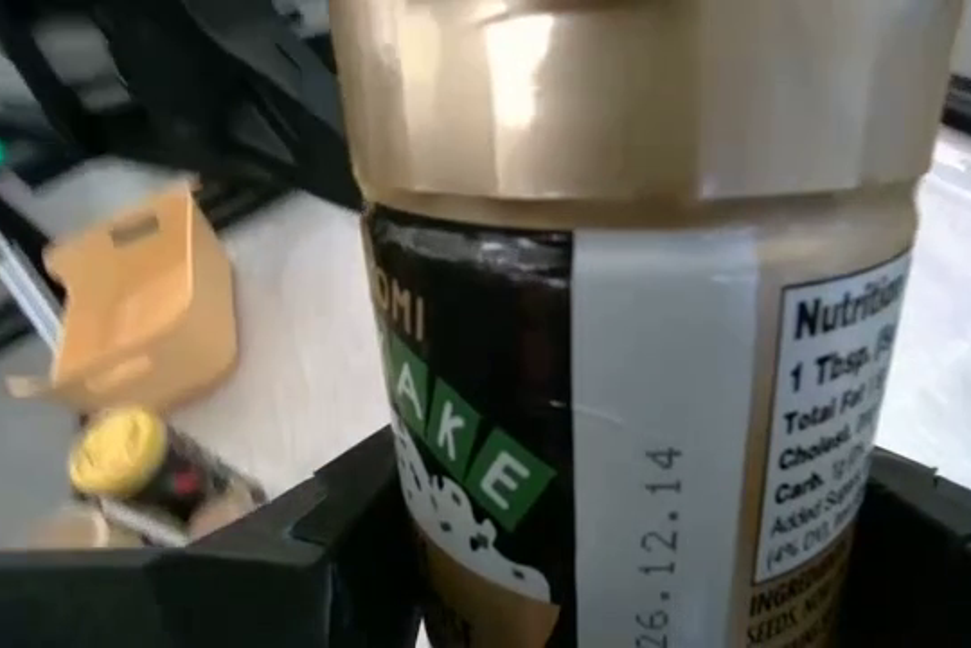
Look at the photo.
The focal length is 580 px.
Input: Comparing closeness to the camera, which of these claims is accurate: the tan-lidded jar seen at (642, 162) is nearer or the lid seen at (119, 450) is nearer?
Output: the tan-lidded jar is nearer
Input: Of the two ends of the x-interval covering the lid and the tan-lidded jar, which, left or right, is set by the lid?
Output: left
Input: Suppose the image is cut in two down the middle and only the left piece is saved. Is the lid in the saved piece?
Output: yes
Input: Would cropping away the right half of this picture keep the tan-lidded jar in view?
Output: no
